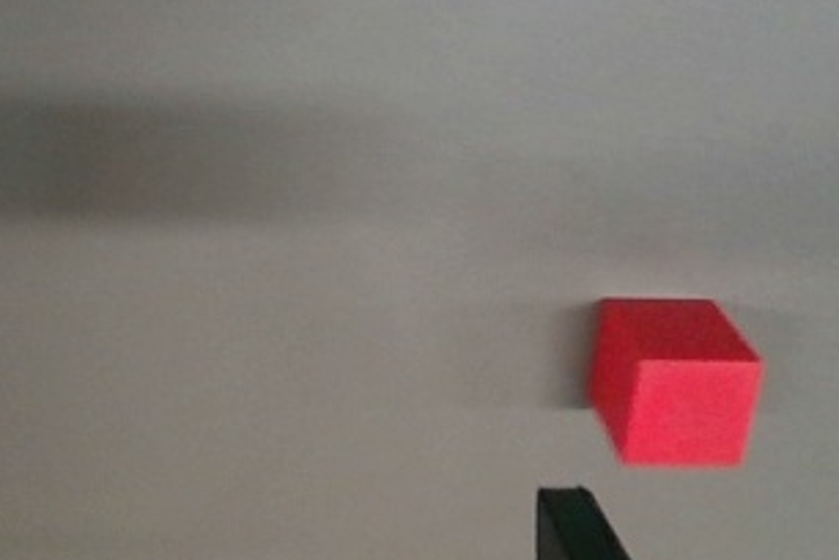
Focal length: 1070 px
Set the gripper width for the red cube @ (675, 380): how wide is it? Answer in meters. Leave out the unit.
0.048

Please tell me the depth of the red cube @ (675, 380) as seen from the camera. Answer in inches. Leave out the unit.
11.4

